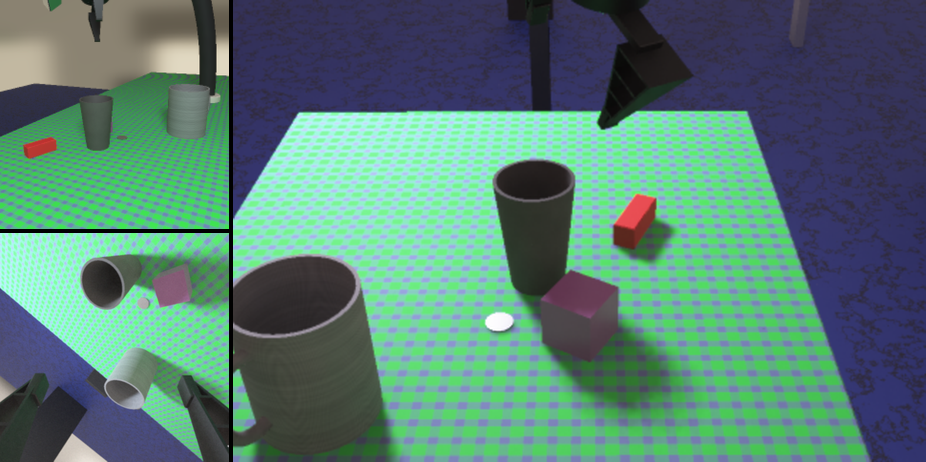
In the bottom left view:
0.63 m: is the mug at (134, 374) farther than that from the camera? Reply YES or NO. NO
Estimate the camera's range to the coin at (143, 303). approximately 0.308 m
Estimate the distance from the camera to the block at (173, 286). approximately 0.228 m
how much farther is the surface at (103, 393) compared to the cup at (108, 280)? approximately 1.401 m
